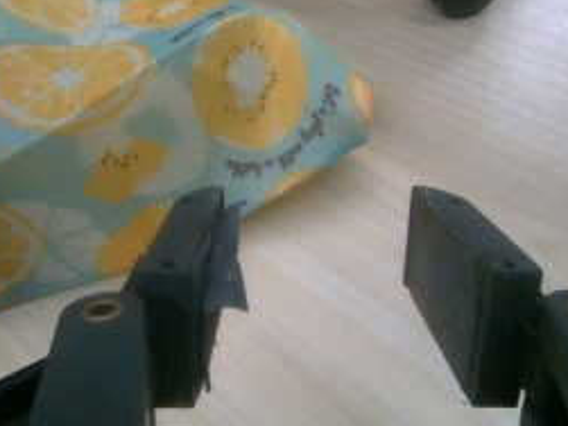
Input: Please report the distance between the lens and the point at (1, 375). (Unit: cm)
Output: 17.0cm
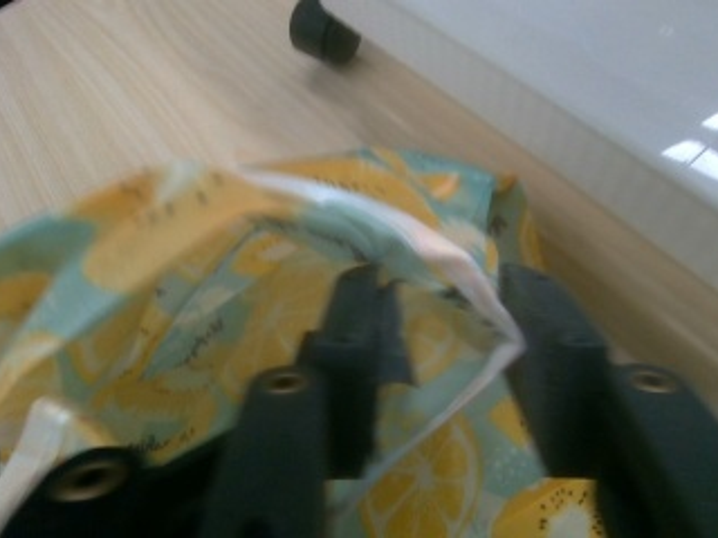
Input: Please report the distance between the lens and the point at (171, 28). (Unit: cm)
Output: 36.4cm
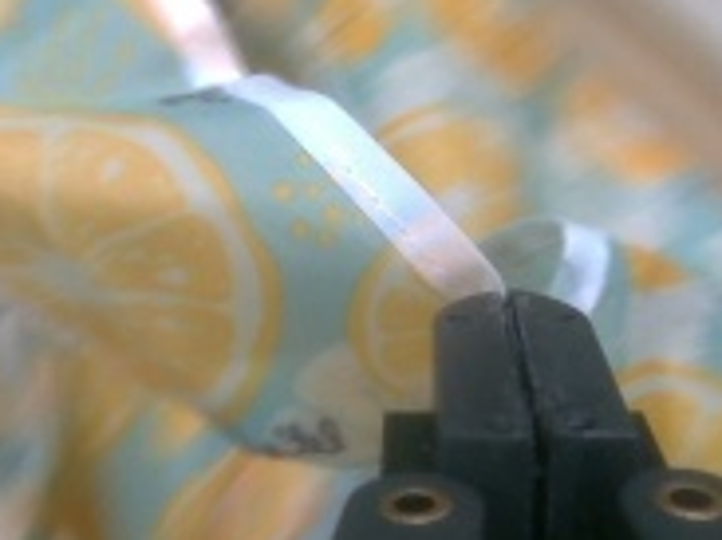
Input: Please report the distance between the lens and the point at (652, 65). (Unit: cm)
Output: 36.7cm
